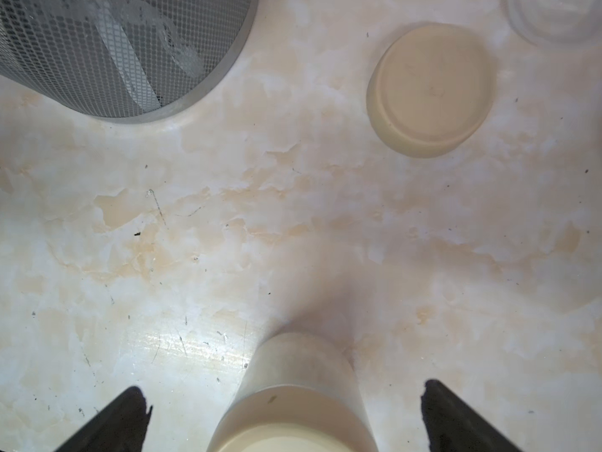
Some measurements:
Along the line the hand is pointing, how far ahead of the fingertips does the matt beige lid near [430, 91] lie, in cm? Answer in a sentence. The along-axis distance from the fingertips to the matt beige lid near [430, 91] works out to 16.7 cm.
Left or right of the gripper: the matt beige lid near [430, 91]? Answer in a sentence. Relative to the end effector, the matt beige lid near [430, 91] falls on the right.
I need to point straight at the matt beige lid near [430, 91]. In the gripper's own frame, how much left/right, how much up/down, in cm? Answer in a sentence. Aligning the claw with the matt beige lid near [430, 91] in the tool frame takes 10.4 cm to the right and 8.5 cm up.
